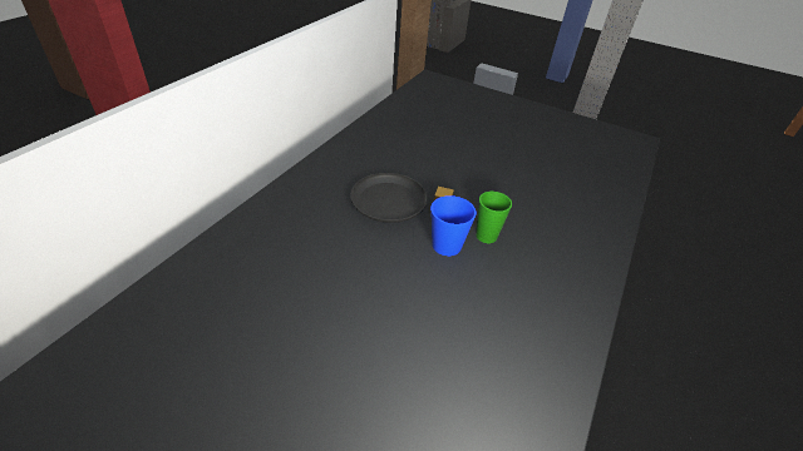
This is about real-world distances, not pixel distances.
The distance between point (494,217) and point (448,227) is 10.8 cm.
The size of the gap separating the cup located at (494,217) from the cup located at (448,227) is 1.8 cm.
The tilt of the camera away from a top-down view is 48 deg.
